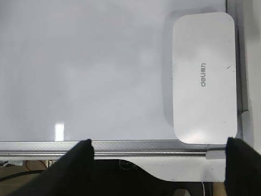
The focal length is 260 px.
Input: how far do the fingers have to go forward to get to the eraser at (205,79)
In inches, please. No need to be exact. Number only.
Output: 6
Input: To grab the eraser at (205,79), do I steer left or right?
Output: right
